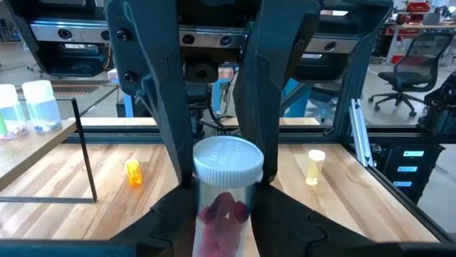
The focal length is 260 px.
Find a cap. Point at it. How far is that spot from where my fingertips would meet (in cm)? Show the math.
Where the fingertips would meet: pixel (227, 190), depth ≈ 11.0 cm
Cap: pixel (229, 157), depth ≈ 9.7 cm
Forward = object depth − fingertip depth = 9.7 − 11.0 = -1.3 cm
Right of the fingertips ≈ 0.0 cm
Down from the fingertips ≈ -1.4 cm
Distance = √(forward² + right² + down²) = √((-1.3)² + 0.0² + (-1.4)²) = 1.9 cm
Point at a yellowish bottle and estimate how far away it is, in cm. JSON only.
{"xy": [132, 164], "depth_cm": 50.9}
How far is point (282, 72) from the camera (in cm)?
10.7
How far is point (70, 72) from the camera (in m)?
0.14
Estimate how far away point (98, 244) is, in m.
0.04
